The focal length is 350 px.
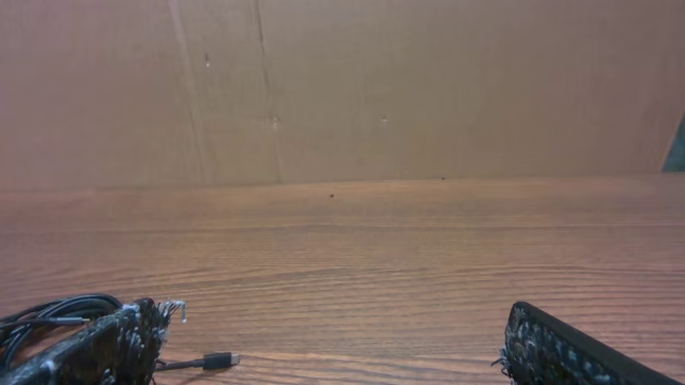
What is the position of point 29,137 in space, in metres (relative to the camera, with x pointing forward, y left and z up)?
(0.658, 0.593, 0.102)

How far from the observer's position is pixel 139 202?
620 mm

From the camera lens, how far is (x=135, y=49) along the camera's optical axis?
57.7cm

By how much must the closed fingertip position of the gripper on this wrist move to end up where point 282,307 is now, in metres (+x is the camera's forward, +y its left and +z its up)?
(0.262, 0.059, -0.085)

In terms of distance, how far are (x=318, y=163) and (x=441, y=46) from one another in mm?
276

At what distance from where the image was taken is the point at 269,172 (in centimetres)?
64.2

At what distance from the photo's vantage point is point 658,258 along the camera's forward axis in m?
0.382

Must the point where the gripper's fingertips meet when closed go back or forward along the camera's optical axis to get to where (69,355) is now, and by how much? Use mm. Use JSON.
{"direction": "back", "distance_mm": 33}

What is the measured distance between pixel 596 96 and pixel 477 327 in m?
0.451

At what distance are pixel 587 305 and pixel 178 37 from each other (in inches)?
25.94

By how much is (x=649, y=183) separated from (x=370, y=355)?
1.791ft

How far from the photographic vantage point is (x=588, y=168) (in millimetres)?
588

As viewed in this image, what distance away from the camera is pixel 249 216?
54.2 cm

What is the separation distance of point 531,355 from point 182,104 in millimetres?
642

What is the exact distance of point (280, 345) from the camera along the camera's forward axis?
0.314 meters

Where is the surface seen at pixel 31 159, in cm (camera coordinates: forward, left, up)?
(67.6, 60.5, 6.1)

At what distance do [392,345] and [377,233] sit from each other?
0.183 meters

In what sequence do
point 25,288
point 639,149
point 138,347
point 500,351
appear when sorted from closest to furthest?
point 138,347 < point 500,351 < point 25,288 < point 639,149

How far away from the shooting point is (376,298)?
0.358 metres

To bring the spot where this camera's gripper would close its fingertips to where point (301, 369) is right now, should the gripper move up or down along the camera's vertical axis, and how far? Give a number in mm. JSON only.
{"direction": "down", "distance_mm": 115}

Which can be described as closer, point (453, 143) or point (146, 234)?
point (146, 234)

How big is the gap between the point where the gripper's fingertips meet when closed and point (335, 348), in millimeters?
236

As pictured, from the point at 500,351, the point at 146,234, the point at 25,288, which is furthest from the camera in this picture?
the point at 146,234

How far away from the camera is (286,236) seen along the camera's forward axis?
479 mm

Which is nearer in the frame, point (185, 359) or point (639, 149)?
point (185, 359)

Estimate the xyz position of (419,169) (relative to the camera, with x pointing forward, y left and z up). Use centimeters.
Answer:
(61.3, -14.0, 3.8)
